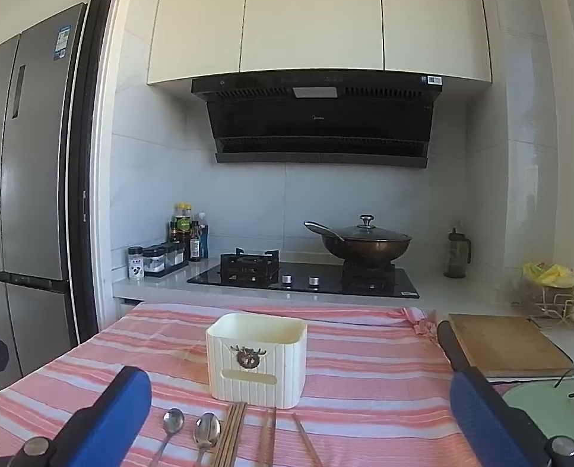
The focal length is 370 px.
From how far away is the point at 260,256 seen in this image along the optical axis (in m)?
1.379

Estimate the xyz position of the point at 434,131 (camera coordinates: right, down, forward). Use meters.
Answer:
(0.631, -0.450, 1.437)

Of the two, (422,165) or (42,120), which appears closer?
(42,120)

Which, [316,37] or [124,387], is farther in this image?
[316,37]

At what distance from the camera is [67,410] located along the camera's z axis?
0.484 meters

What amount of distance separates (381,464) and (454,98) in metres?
1.362

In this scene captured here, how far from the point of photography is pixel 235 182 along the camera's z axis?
1615 mm

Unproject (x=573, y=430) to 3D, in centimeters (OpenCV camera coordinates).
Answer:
(38.4, 25.6, 32.0)

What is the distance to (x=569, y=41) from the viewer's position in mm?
737

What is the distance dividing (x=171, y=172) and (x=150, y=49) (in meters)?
0.548

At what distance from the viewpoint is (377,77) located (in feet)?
3.662

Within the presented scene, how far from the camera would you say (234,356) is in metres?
0.565

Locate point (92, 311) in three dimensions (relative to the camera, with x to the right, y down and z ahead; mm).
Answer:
(-653, 247, 1073)

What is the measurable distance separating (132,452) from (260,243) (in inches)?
48.80

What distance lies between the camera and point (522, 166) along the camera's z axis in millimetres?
934

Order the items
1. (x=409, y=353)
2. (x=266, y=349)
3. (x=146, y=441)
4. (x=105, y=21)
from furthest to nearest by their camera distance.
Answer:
(x=105, y=21)
(x=409, y=353)
(x=266, y=349)
(x=146, y=441)

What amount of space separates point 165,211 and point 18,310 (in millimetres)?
780

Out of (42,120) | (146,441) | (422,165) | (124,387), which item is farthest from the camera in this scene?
(422,165)

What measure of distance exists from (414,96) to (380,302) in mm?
741

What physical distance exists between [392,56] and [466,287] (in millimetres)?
841

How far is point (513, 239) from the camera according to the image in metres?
0.959

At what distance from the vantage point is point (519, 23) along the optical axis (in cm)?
87.8
